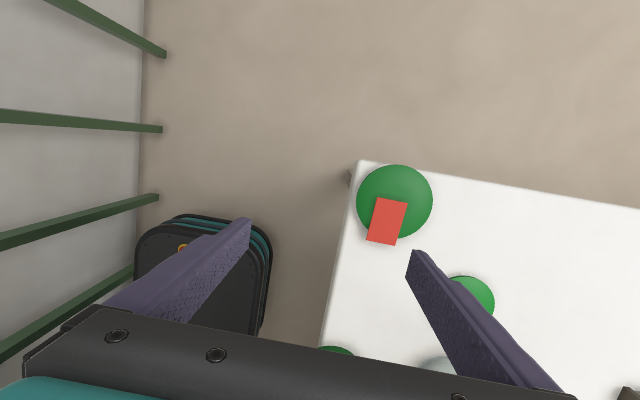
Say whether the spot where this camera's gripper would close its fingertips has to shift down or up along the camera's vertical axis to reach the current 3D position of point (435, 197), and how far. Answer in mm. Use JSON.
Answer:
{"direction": "up", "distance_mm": 41}

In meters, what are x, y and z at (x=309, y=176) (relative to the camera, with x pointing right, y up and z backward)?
(-0.046, 0.102, -1.181)

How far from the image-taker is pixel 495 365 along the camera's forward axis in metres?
0.098

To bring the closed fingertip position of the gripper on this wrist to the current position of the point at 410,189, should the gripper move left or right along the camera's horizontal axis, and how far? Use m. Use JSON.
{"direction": "right", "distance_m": 0.132}

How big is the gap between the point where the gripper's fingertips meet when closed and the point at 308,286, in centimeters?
114.6

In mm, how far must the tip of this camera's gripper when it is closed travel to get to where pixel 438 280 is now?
79

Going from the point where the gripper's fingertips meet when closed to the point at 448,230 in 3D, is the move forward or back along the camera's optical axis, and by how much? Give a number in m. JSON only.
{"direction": "forward", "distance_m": 0.240}

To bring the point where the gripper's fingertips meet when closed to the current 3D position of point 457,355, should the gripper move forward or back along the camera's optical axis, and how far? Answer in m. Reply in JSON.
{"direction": "back", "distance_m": 0.084}

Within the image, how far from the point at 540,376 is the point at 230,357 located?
0.335 ft

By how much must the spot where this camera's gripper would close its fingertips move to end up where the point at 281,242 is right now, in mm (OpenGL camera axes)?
(-184, -159, -1042)

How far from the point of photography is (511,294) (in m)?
0.463

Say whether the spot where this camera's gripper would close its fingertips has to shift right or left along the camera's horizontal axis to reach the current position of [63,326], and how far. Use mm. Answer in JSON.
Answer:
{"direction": "left", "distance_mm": 79}

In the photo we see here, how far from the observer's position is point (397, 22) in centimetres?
104.7

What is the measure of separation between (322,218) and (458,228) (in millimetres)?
803

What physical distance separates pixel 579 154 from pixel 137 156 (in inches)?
73.53

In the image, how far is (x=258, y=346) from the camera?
69 mm

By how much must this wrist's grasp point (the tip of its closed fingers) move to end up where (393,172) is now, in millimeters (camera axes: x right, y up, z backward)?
(105, 79, -210)

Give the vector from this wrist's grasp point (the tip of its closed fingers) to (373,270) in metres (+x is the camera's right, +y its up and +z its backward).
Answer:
(0.085, -0.084, -0.260)

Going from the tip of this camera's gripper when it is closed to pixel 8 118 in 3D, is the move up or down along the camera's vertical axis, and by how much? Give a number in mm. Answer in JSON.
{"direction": "up", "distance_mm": 220}

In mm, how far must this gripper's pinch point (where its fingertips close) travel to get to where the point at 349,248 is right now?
261
